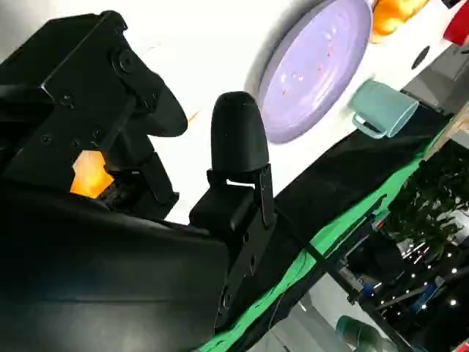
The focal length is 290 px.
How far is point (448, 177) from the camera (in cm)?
364.4
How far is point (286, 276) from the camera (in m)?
0.85
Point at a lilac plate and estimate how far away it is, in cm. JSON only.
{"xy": [315, 66], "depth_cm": 37.2}
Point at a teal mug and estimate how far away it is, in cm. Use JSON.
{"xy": [381, 106], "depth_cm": 50.8}
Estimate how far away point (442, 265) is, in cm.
498.6
